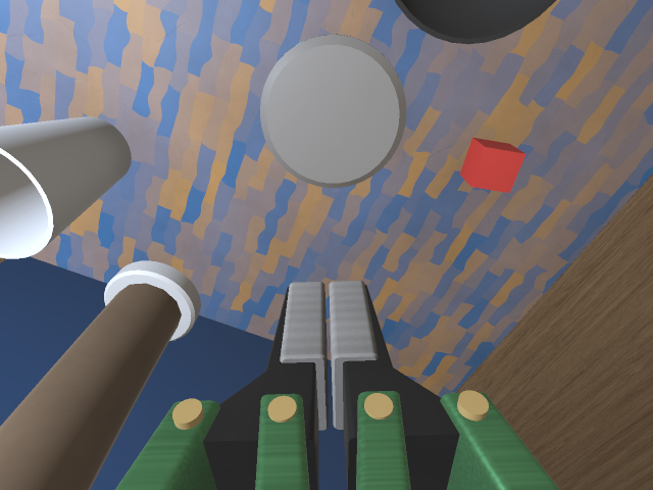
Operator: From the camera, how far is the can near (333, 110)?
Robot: Looks like 18.2 centimeters.
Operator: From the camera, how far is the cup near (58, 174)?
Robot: Looks like 22.1 centimeters.
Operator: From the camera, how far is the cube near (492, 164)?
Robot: Looks like 27.1 centimeters.
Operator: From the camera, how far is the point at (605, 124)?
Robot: Looks like 28.2 centimeters.
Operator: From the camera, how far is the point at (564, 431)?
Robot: Looks like 143.8 centimeters.
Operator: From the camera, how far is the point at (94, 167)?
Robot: Looks like 25.6 centimeters.
